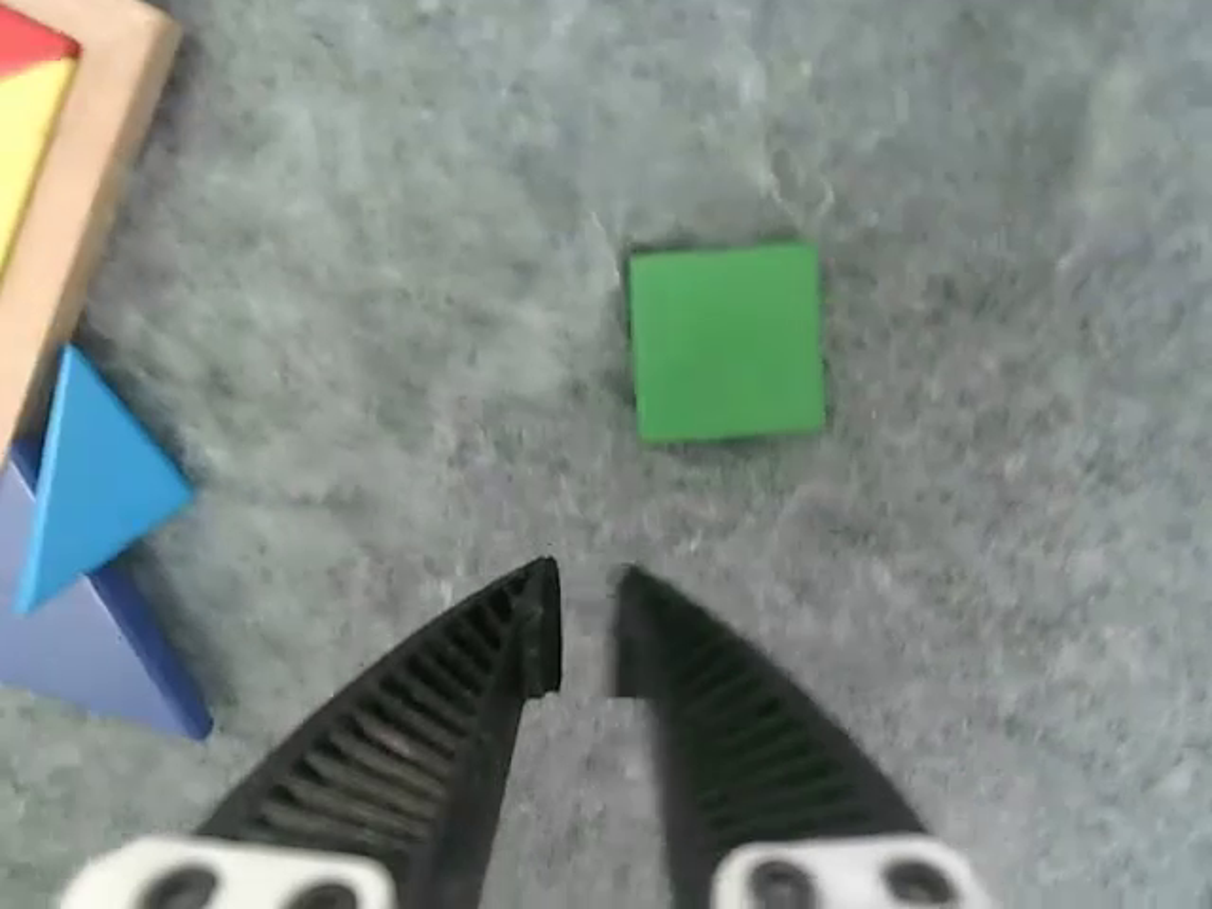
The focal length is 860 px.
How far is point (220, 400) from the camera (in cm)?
16.5
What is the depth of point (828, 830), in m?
0.080
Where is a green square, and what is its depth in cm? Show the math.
Location: (728, 339)
Edge pixels: (631, 348), (822, 336)
Size in the image = √((822 - 631)² + (348 - 336)²) = 191 px
Physical size ≈ 3.7 cm
Depth = focal length × physical size / size in the image = 860 × 3.7 / 191 = 16.7 cm
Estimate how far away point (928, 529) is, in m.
0.184
